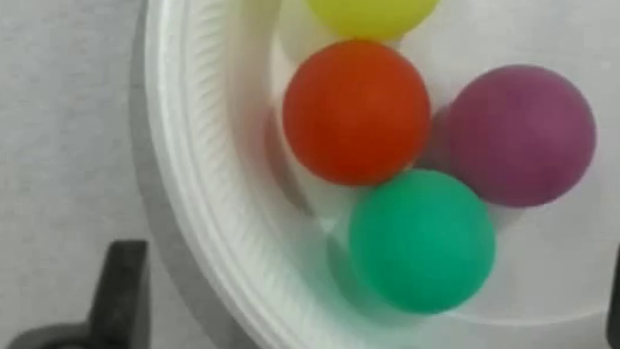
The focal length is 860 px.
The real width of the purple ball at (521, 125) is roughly 3.7 centimeters.
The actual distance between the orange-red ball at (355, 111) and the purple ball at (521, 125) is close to 4.3 centimeters.
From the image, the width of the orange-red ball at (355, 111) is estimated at 3.8 centimeters.
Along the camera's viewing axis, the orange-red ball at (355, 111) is 21.4 centimeters out.
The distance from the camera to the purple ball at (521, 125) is 21.7 centimeters.
